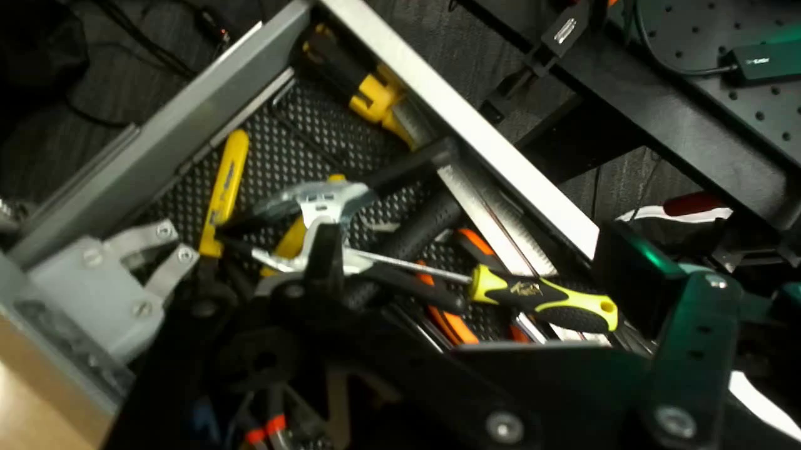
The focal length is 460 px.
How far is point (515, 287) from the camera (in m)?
0.348
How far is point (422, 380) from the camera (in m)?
0.076
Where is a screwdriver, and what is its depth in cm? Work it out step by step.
Pixel: (579, 311)
Edges: (479, 301), (489, 267)
Apparent span = √((489 - 479)² + (301 - 267)²) = 35 px
True span ≈ 2.8 cm
Distance from the camera = focal length · true span / apparent span = 460 · 2.8 / 35 = 36.8 cm
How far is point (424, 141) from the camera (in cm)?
35.0
